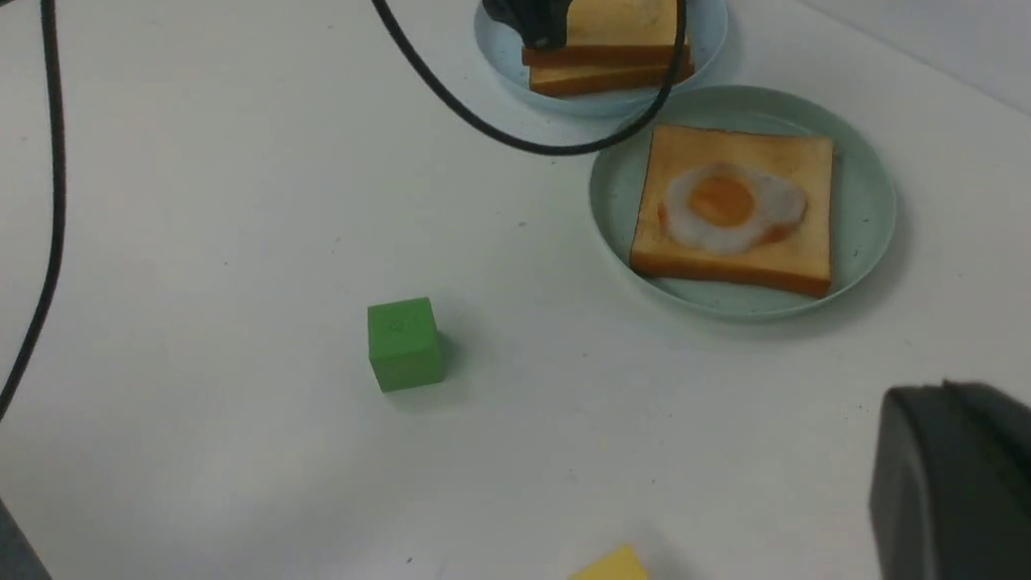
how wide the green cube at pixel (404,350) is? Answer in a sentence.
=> Edge to edge, the green cube at pixel (404,350) spans 3.7 cm.
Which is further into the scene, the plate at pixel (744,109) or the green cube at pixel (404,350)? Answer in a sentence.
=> Ranking the plate at pixel (744,109) and the green cube at pixel (404,350) by depth, the farther comes out as the plate.
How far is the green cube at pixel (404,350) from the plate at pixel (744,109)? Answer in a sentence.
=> The distance of the green cube at pixel (404,350) from the plate at pixel (744,109) is about 28.9 cm.
